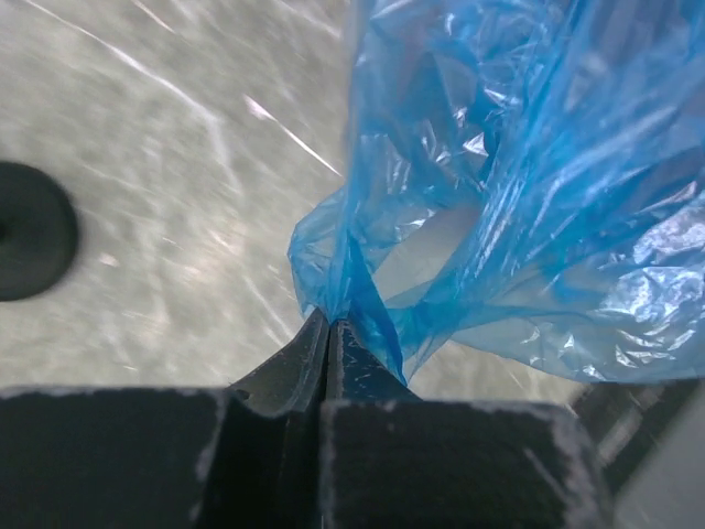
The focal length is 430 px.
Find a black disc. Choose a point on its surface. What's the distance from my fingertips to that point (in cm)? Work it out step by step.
Where the fingertips would meet: at (333, 318), depth ≈ 14.9 cm
Black disc: at (28, 231), depth ≈ 33.0 cm
Ahead = object depth − fingertip depth = 33.0 − 14.9 = 18.1 cm
Right of the fingertips ≈ -24.4 cm
Down from the fingertips ≈ -4.5 cm
Total distance = √(ahead² + right² + down²) = √(18.1² + (-24.4)² + (-4.5)²) = 30.7 cm
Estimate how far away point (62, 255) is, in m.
0.338
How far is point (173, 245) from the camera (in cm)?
36.4
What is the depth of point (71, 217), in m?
0.341
